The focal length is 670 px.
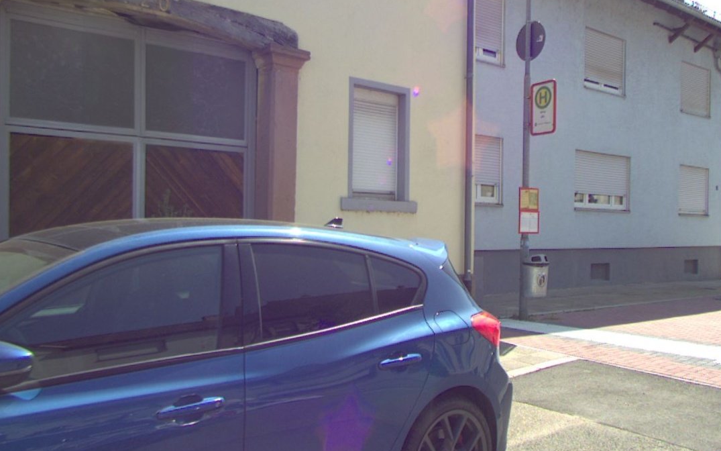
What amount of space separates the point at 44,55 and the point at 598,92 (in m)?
12.6

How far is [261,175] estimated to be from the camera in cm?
786

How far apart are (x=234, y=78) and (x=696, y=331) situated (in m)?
6.83

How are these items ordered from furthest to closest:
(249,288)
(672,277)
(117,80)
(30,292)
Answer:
(672,277), (117,80), (249,288), (30,292)

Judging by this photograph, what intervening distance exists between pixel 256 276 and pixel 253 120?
18.1 ft

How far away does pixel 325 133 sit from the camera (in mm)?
8272

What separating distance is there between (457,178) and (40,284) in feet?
26.6

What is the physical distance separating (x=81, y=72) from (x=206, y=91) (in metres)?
1.37

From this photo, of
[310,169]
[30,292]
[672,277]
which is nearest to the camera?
[30,292]

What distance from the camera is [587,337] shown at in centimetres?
829

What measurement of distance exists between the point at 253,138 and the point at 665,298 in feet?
31.3

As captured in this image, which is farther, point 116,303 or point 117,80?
point 117,80

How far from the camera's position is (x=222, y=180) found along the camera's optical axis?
770 cm

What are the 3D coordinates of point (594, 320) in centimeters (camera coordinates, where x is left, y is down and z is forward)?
(-350, 137, 1000)

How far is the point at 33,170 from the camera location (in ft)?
21.3

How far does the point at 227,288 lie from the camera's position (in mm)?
2544

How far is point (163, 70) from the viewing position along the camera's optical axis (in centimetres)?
726

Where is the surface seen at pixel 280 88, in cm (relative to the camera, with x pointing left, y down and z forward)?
(94, -153, 773)

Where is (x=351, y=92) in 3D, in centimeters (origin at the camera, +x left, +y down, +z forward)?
(13, -163, 854)

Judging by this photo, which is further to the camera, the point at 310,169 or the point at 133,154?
the point at 310,169

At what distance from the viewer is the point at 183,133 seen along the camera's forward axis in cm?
740

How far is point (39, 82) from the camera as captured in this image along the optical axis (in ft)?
21.2

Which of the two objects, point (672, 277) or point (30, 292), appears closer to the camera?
point (30, 292)
